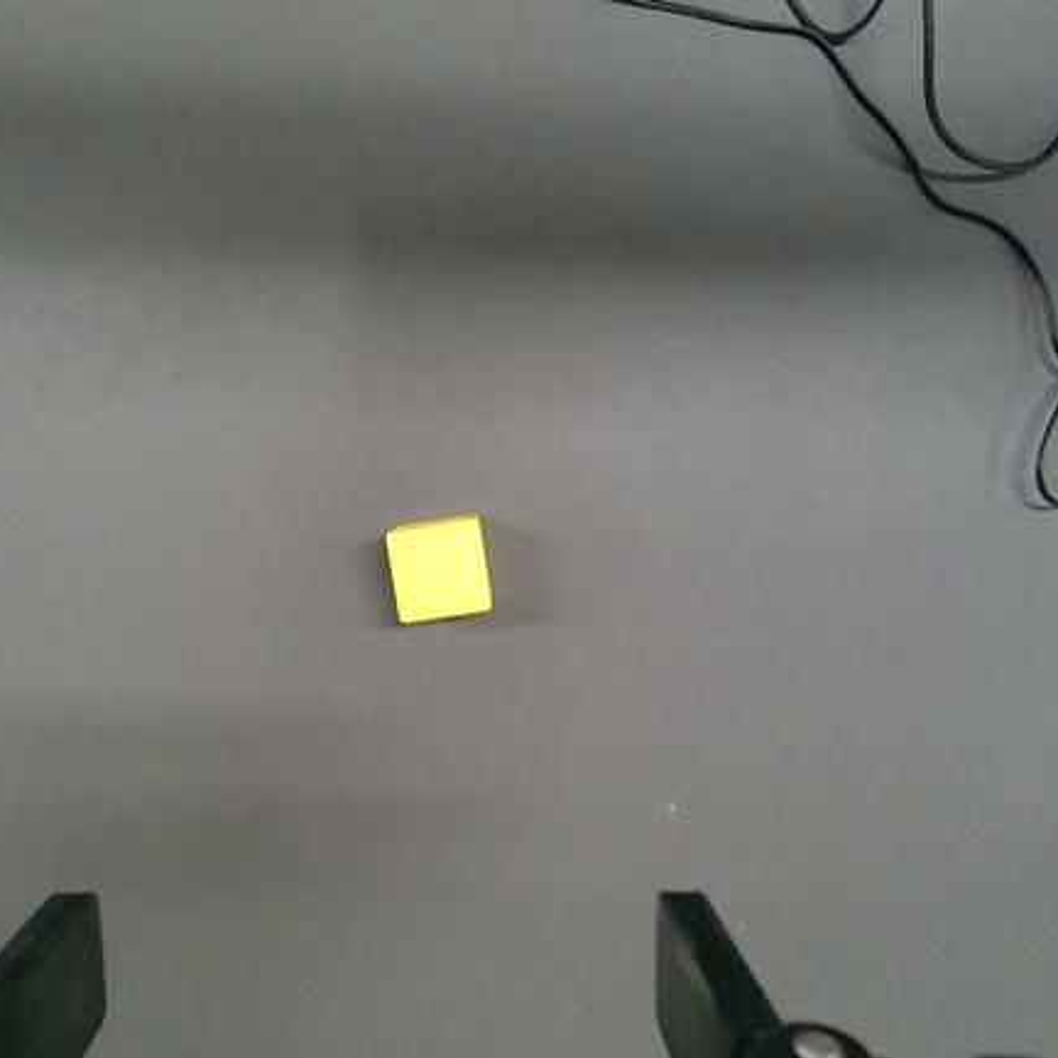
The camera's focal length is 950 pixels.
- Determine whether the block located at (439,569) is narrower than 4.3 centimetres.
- No.
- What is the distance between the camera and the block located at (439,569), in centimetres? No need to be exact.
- 50 centimetres.
